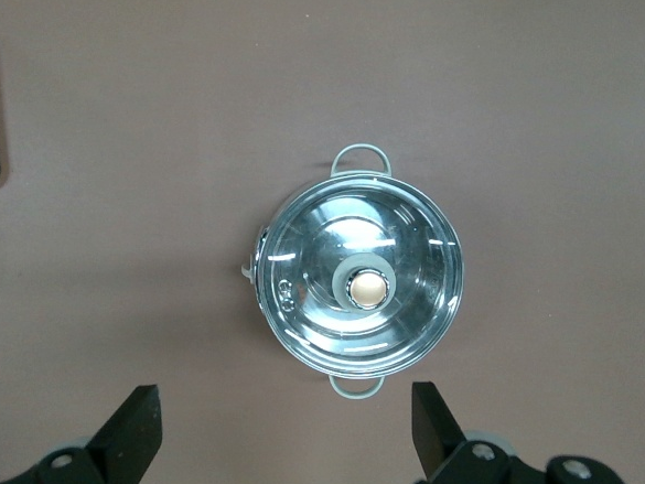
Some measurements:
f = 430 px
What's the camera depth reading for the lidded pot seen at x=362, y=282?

The z-distance from the camera to the lidded pot seen at x=362, y=282 is 0.449 m.

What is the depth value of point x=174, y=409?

Measured from the camera, point x=174, y=409 is 0.638 m away.

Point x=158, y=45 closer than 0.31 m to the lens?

no

